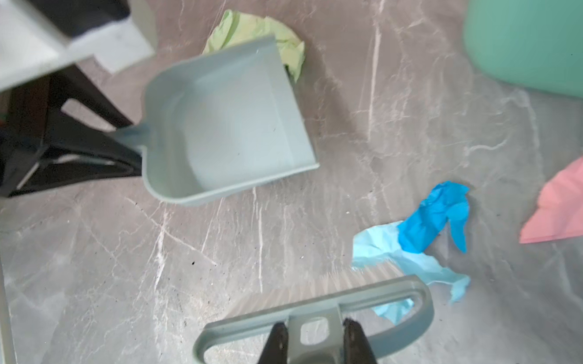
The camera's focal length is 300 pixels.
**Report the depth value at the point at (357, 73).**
0.297 m, roughly.

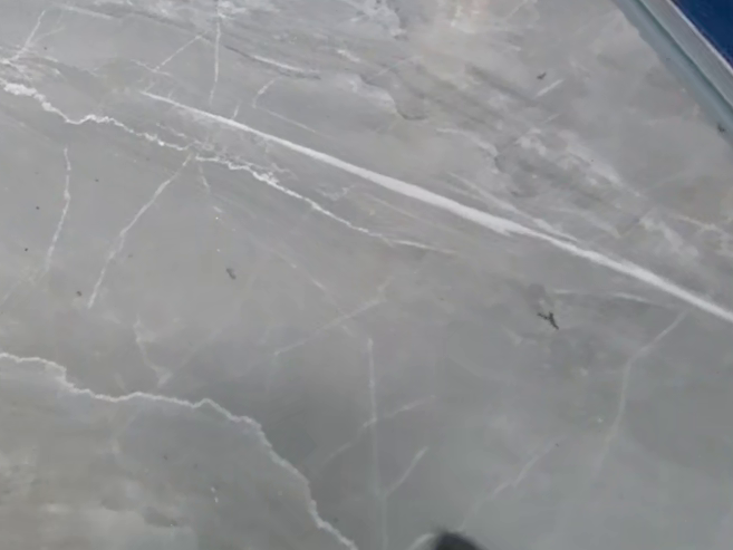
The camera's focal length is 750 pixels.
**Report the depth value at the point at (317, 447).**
0.198 m, roughly.

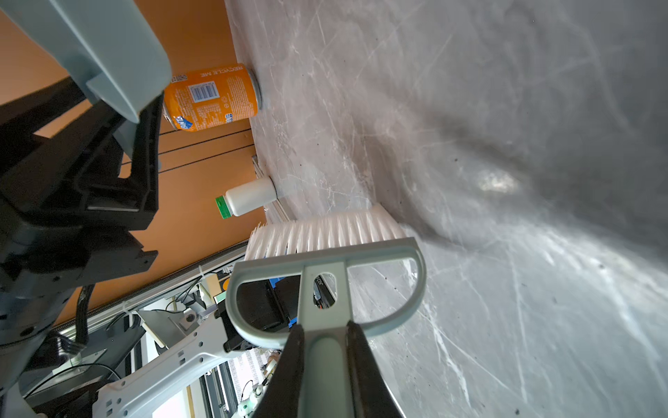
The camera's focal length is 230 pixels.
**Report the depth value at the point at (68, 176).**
0.112 m, roughly.

